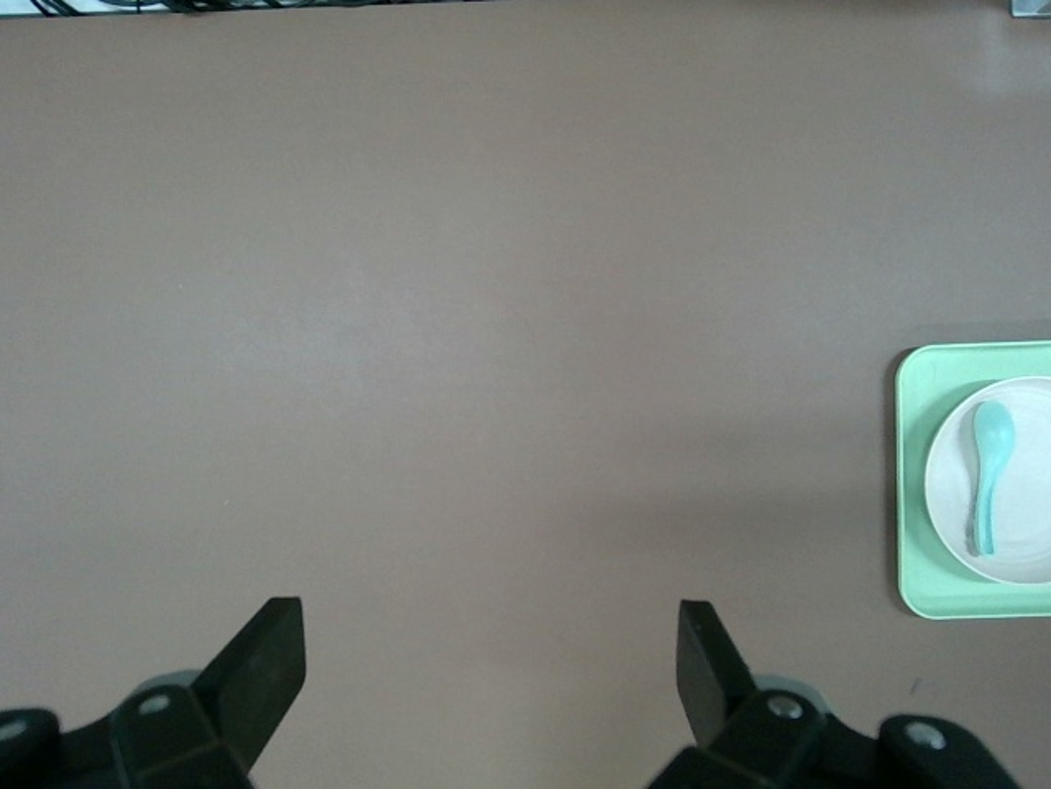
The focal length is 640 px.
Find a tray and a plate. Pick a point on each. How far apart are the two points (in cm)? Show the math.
Tray: pixel (940, 377), depth ≈ 61.0 cm
Plate: pixel (1020, 559), depth ≈ 61.2 cm
Offset across the image ≈ 19.4 cm
Depth offset = 61.2 - 61.0 = 0.2 cm
Total distance = sqrt(offset across the image^2 + depth offset^2) = sqrt(19.4^2 + 0.2^2) = 19.4 cm
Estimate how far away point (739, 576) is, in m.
0.620
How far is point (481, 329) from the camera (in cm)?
61.6
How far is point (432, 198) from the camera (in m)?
0.613
